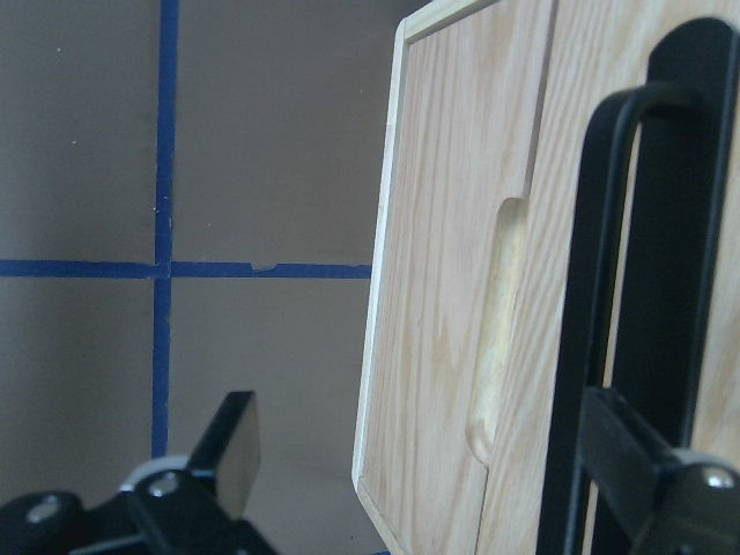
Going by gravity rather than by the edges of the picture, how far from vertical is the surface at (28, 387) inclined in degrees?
90°

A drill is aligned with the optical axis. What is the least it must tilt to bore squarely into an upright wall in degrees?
67°

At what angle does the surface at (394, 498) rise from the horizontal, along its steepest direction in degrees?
89°

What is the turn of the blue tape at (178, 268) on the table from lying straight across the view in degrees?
5°

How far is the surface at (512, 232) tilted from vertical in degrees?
21°

